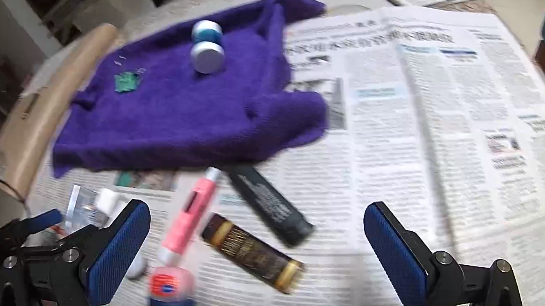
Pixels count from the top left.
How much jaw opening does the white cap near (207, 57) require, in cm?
3.7 cm.
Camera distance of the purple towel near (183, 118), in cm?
26.0 cm.
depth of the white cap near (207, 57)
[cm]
26.9 cm.
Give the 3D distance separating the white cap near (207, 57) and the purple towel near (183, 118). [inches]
2.9 in.
